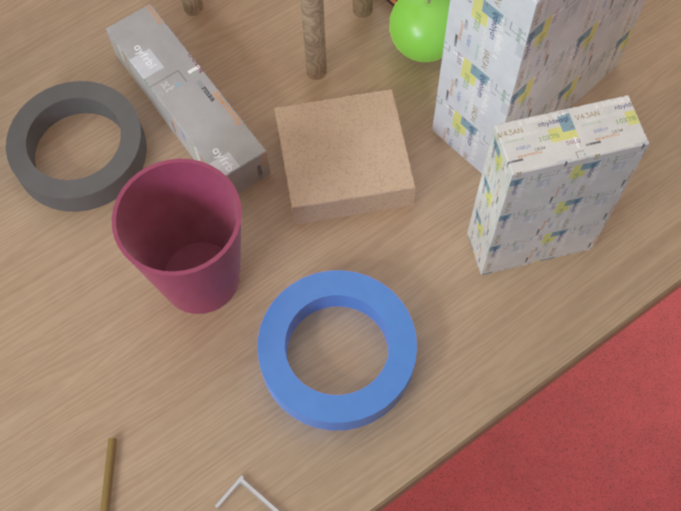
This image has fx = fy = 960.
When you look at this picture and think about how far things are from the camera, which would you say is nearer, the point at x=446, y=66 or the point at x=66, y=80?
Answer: the point at x=446, y=66
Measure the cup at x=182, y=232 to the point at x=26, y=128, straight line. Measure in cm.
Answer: 16.1 centimeters
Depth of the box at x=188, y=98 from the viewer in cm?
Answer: 76.4 centimeters
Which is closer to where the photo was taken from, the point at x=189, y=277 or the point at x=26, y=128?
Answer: the point at x=189, y=277
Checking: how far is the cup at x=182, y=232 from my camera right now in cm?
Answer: 73.4 centimeters
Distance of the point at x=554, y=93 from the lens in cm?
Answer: 73.3 centimeters
